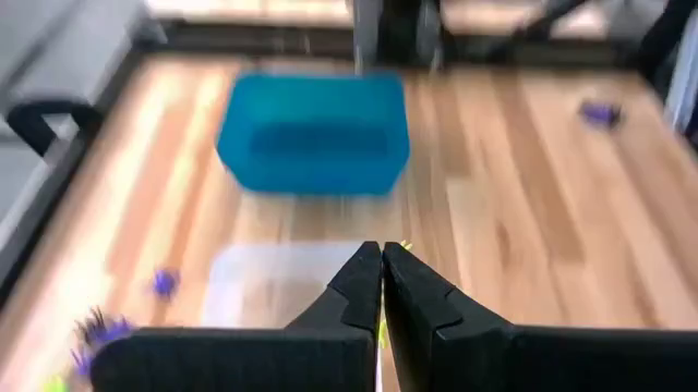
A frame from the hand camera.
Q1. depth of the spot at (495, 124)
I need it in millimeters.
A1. Along the camera's viewing axis, the spot at (495, 124) is 453 mm out.

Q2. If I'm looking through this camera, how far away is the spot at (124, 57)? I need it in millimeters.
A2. The camera is separated from the spot at (124, 57) by 476 mm.

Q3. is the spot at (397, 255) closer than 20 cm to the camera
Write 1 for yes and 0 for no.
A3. 1

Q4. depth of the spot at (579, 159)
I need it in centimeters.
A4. Relative to the camera, the spot at (579, 159) sits at a depth of 42.6 cm.

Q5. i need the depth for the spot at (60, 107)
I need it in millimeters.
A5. The z-distance from the camera to the spot at (60, 107) is 393 mm.

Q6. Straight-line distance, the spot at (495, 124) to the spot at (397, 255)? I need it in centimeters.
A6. Between the spot at (495, 124) and the spot at (397, 255), the distance is 41.5 cm.

